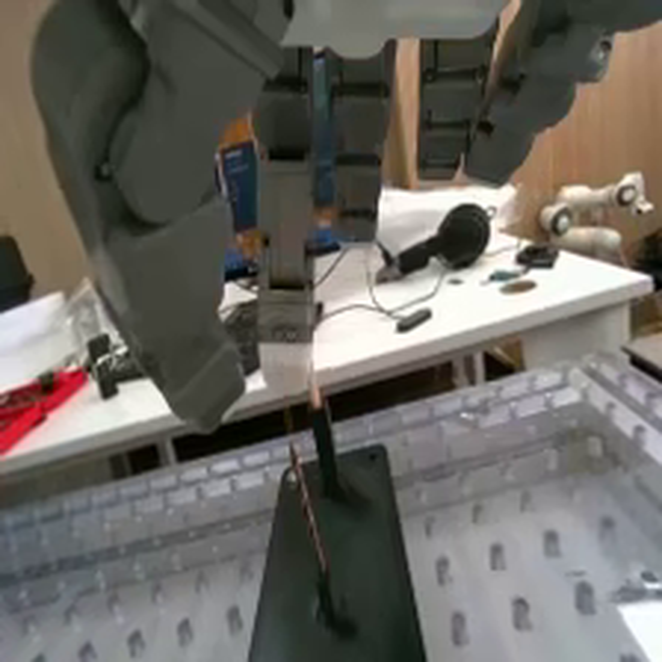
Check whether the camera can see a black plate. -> yes
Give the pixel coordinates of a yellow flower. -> not in the image
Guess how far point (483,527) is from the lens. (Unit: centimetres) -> 20.0 centimeters
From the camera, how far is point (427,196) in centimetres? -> 100.5 centimeters
